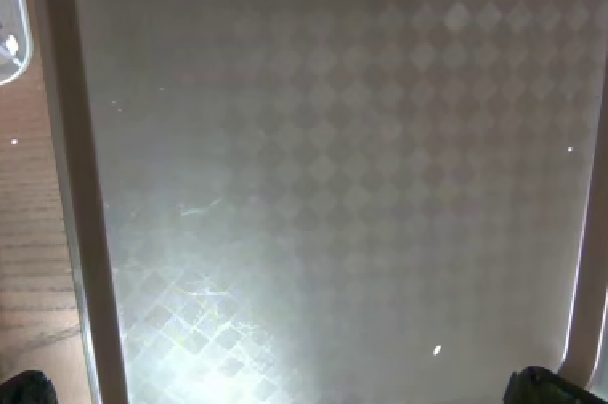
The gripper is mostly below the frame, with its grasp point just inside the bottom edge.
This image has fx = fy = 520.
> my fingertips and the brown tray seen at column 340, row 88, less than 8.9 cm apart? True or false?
False
